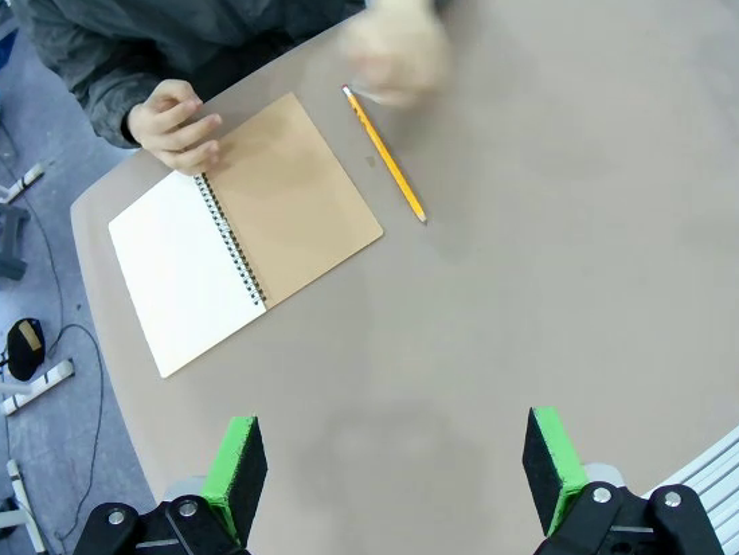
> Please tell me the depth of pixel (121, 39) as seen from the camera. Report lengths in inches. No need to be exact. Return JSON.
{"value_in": 20}
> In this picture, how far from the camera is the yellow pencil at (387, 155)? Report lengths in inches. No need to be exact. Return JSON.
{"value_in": 18}
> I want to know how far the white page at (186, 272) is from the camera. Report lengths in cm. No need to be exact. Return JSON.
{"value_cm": 50}
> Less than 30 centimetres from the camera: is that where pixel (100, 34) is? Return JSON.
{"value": false}
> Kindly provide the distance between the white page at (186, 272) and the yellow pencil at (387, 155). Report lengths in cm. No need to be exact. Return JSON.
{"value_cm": 25}
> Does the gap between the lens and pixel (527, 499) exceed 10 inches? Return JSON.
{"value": true}
